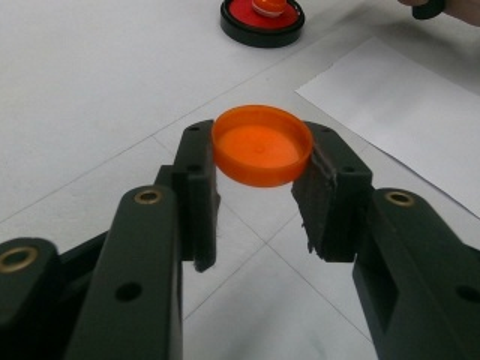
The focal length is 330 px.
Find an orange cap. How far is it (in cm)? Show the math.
Pixel: (261, 138)
Edge pixels: (211, 133), (307, 157)
Apparent size = √((307 − 211)² + (157 − 133)²) = 99 px
True size ≈ 3.2 cm
Distance = focal length × true size ÷ apparent size = 330 × 3.2 ÷ 99 = 10.7 cm
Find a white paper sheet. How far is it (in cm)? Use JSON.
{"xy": [477, 152], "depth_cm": 20.9}
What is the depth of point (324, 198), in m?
0.089
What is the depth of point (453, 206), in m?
0.182
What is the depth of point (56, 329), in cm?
6.1
